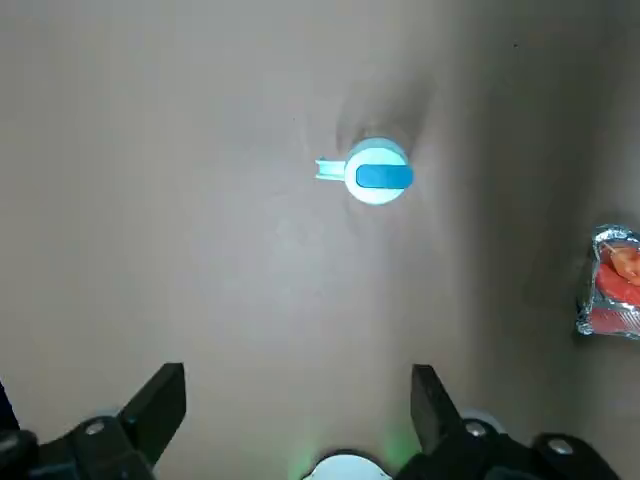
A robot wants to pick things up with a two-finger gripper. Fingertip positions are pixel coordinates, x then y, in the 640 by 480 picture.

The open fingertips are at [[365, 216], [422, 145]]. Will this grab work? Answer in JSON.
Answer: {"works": true}

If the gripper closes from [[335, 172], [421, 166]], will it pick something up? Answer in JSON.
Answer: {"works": true}

